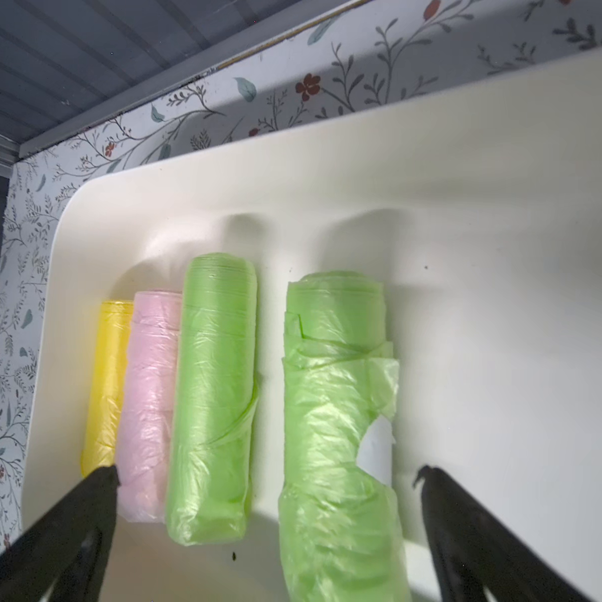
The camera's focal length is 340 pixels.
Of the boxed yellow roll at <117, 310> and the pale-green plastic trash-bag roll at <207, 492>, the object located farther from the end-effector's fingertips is the boxed yellow roll.
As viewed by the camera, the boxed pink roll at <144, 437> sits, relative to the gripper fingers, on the left.
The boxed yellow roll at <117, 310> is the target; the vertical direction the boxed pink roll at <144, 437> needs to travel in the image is up.
